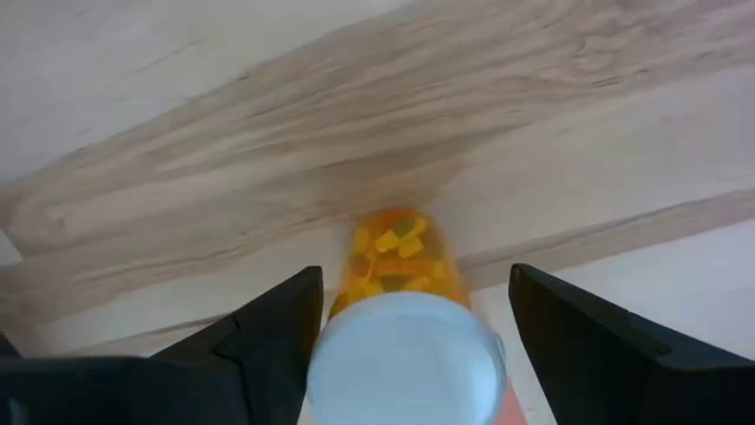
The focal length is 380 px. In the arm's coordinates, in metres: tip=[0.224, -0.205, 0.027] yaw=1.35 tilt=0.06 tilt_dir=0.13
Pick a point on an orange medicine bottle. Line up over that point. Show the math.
Orange medicine bottle: pixel (401, 325)
Going straight down, the gripper lands at: (416, 283)
Offset right in the picture ≈ -0.007 m
Offset up in the picture ≈ 0.012 m, after correcting for the viewing angle (in raw pixels, the point is below the landing spot)
Picture right, in the arm's axes = (cos(yaw), sin(yaw)) = (cos(1.35), sin(1.35)) = (0.219, 0.976)
Picture up, in the arm's axes = (-sin(yaw), cos(yaw)) = (-0.976, 0.219)
Move = offset right * picture right + offset up * picture up = -0.007 * (0.219, 0.976) + 0.012 * (-0.976, 0.219) = (-0.013, -0.004) m
Target = tip + move = (0.224, -0.205) + (-0.013, -0.004) = (0.211, -0.209) m
Length of the move = sqrt((-0.013)^2 + (-0.004)^2) = 0.014 m
Lined up already (within 0.02 m)? 0.014 < 0.02, so yes
